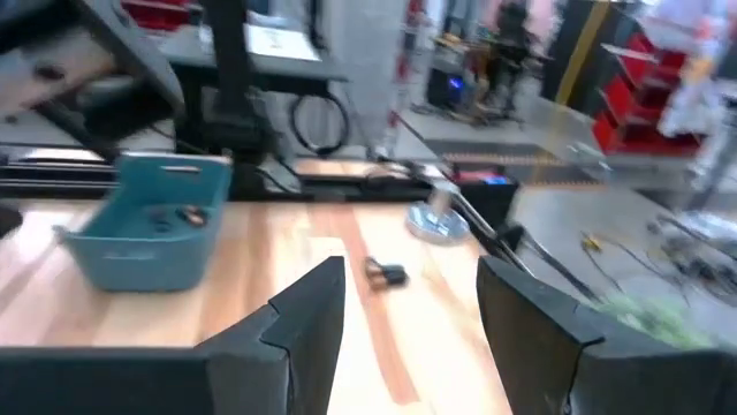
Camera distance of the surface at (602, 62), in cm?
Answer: about 364.3 cm
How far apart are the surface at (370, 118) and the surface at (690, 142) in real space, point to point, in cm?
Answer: about 342.0 cm
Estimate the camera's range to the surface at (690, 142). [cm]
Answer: about 365.4 cm
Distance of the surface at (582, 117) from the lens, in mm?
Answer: about 3977 mm
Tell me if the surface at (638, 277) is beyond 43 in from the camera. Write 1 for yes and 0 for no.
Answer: 1
